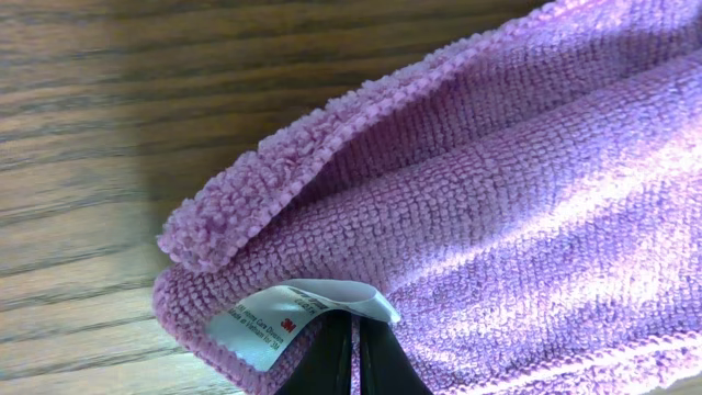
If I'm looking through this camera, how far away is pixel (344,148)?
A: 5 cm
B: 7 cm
B
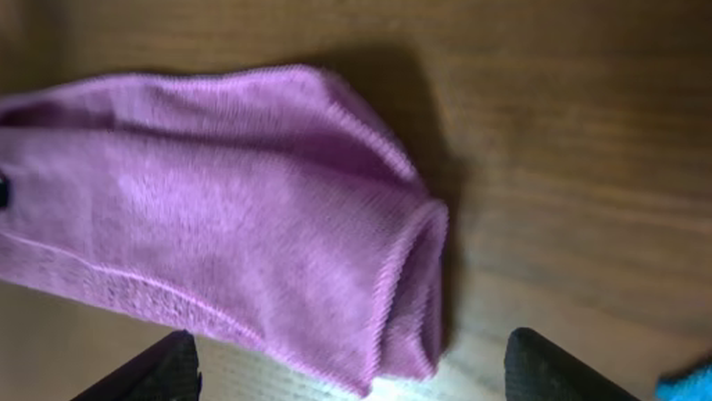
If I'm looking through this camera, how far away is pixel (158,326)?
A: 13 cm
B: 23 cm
B
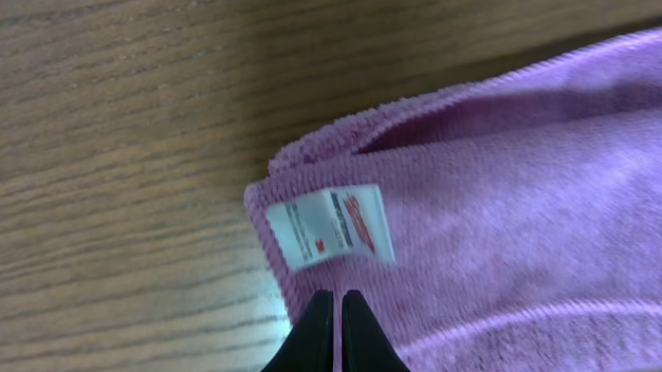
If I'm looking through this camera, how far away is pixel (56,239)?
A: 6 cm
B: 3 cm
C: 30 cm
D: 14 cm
D
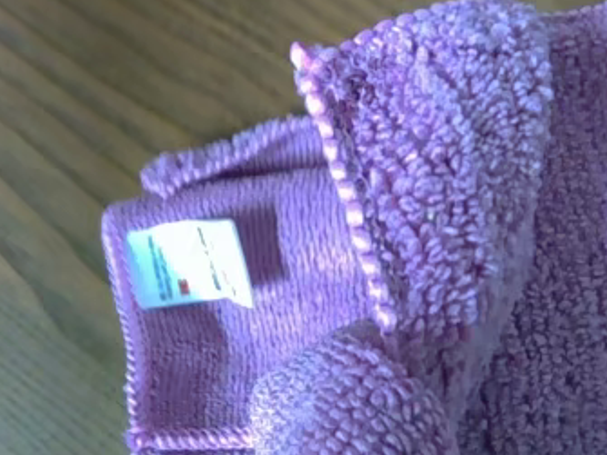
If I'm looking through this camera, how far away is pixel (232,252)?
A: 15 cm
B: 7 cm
A
